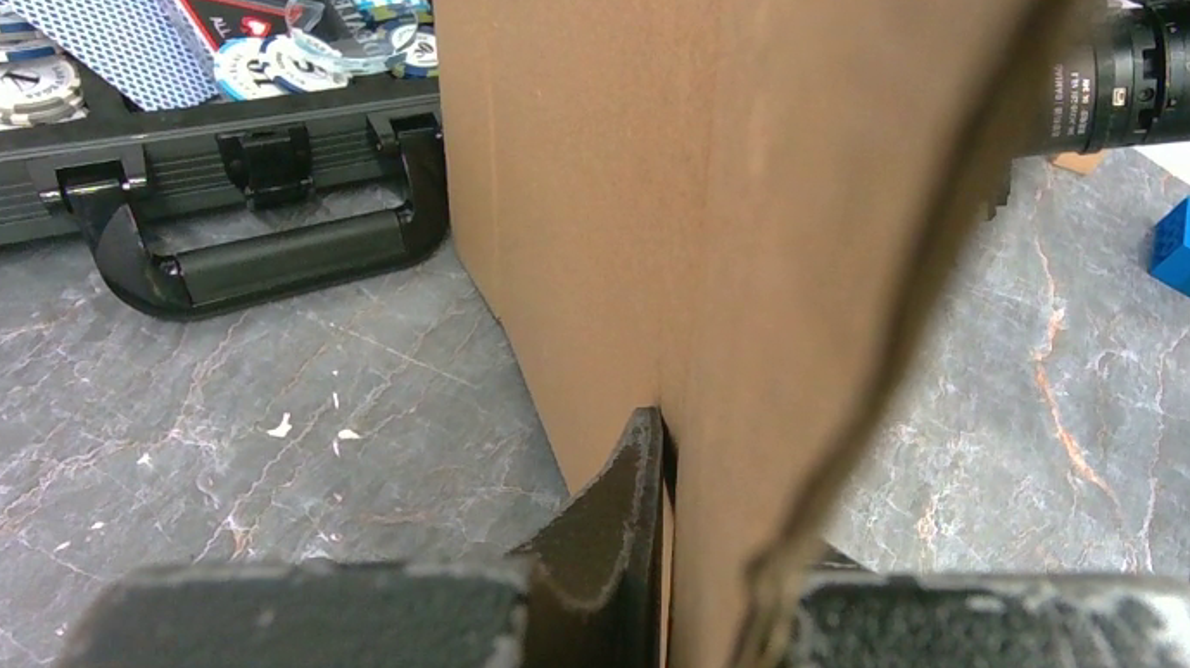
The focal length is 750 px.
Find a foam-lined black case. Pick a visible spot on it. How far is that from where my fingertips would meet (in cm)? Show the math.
Where the fingertips would meet: at (677, 412), depth: about 14.9 cm
Foam-lined black case: at (113, 173), depth: about 28.3 cm
Ahead = object depth - fingertip depth = 28.3 - 14.9 = 13.4 cm
Right of the fingertips: about -21.8 cm
Down from the fingertips: about -7.4 cm
Straight-line distance = sqrt(ahead^2 + right^2 + down^2) = sqrt(13.4^2 + (-21.8)^2 + (-7.4)^2) = 26.6 cm
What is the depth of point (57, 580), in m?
0.25
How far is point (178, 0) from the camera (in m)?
0.33
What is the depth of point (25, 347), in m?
0.29
